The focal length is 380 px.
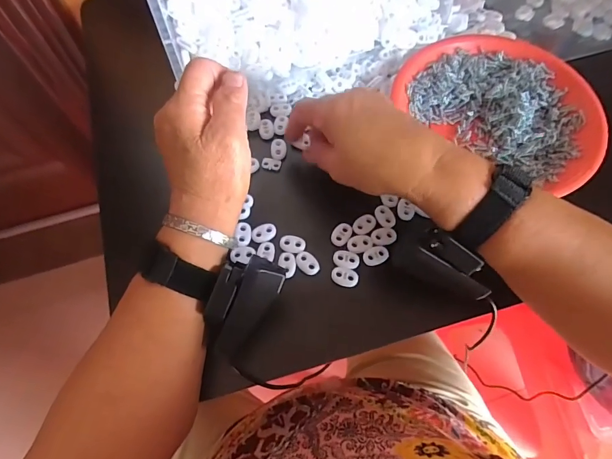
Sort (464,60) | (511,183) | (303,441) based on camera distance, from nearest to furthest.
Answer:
(511,183) < (303,441) < (464,60)

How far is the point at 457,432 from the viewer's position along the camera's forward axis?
0.34 meters

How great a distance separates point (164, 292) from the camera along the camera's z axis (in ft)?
0.82

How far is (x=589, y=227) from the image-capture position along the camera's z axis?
0.834 feet

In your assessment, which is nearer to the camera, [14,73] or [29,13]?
[29,13]

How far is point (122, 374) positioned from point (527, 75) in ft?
1.49

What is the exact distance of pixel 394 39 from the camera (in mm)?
399

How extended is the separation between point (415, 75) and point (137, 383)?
375mm

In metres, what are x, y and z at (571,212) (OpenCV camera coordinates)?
(0.174, -0.011, 0.260)

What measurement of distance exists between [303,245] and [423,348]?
0.32 m

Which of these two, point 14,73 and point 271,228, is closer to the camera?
point 271,228

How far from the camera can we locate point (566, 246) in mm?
249

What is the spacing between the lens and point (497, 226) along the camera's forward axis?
259 millimetres

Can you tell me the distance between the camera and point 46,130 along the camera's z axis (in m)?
0.96

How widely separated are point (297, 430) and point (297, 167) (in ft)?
0.80

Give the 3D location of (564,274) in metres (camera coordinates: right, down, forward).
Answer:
(0.162, 0.028, 0.249)

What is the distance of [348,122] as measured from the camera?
0.28m

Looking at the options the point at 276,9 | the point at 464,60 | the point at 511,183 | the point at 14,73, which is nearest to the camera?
the point at 511,183

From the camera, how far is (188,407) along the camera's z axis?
0.861ft

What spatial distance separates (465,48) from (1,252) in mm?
1483

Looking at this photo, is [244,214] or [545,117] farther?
[545,117]

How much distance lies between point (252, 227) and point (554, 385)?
0.54 metres

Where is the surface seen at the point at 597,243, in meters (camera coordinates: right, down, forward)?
(0.183, 0.009, 0.249)
